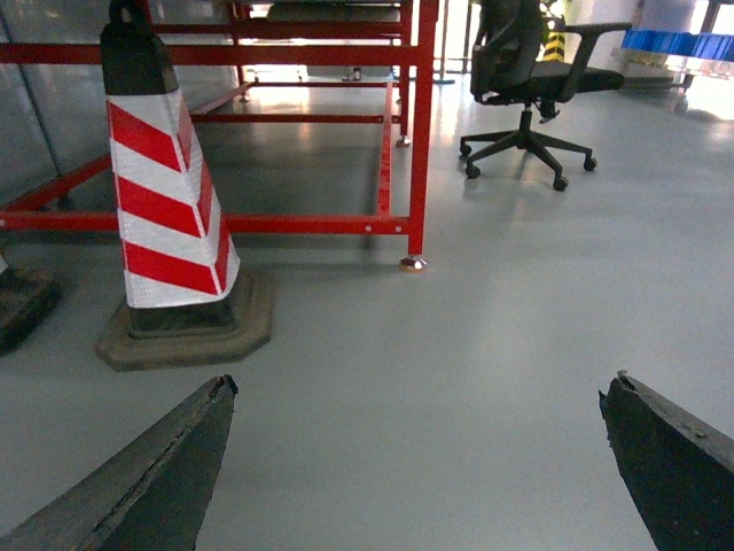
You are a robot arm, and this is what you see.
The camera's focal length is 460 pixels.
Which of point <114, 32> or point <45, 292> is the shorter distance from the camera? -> Point <114, 32>.
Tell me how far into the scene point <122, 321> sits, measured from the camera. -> 1.03 m.
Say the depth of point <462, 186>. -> 1.91 m.
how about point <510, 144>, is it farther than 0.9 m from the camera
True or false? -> True.
